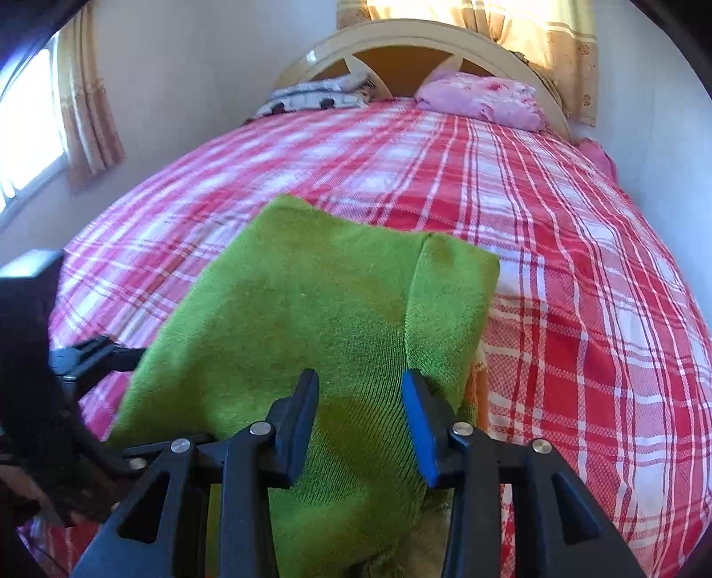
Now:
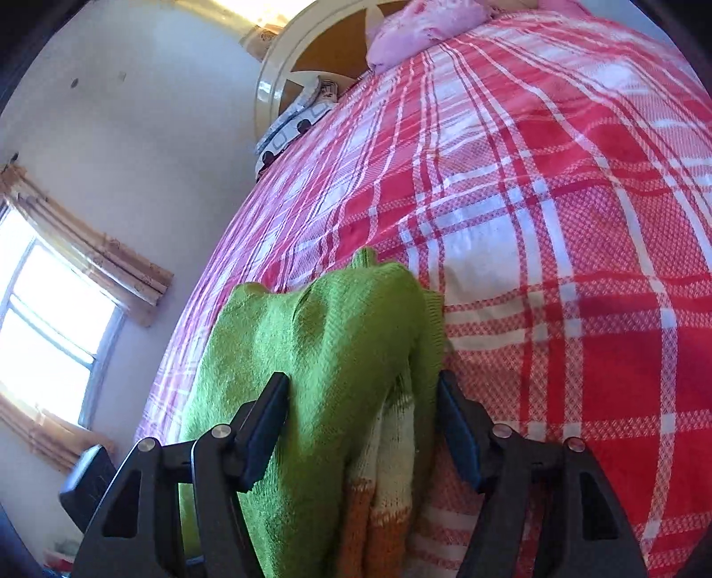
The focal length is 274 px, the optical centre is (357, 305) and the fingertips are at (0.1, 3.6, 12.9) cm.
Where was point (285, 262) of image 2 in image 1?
[323, 203]
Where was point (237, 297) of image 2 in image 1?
[296, 203]
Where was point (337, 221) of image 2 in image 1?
[389, 203]
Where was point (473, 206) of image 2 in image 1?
[499, 249]
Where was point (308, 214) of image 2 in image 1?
[344, 180]
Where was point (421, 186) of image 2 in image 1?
[462, 219]
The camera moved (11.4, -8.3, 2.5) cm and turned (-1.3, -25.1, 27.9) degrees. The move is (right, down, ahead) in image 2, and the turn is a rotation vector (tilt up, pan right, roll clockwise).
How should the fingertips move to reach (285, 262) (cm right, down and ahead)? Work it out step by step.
Same point in image 1: (323, 203)
Lens distortion: small
Corrected for the turn = (323, 203) rotated by (1.3, 25.1, -27.9) degrees = (394, 195)
Disparity in x = 394 - 285 = 109 px
Pixels from centre = 394 - 357 = 37 px
Depth = (focal length × move right - pixels from centre × move ahead) / disparity = (274 × 11.4 - 37 × 2.5) / 109 = (3123.6 - 92.5) / 109 = 3031.1 / 109 = 27.8 cm
Right of the camera ≈ -7.6 cm
Down from the camera ≈ -4.5 cm
From the fingertips = (right, down, depth) - fingertips = (-7.6, -4.5, 27.8) - (0.1, 3.6, 12.9) = (-7.7, -8.1, 14.9) cm
Between the fingers? no
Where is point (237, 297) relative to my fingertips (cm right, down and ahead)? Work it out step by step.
Same point in image 1: (296, 203)
Lens distortion: small
Corrected for the turn = (296, 203) rotated by (1.3, 25.1, -27.9) degrees = (372, 211)
Disparity in x = 372 - 237 = 135 px
Pixels from centre = 372 - 357 = 15 px
Depth = (focal length × move right - pixels from centre × move ahead) / disparity = (274 × 11.4 - 15 × 2.5) / 135 = (3123.6 - 37.5) / 135 = 3086.1 / 135 = 22.9 cm
Right of the camera ≈ -10.7 cm
Down from the camera ≈ -0.7 cm
From the fingertips = (right, down, depth) - fingertips = (-10.7, -0.7, 22.9) - (0.1, 3.6, 12.9) = (-10.8, -4.3, 10.0) cm
Between the fingers? no
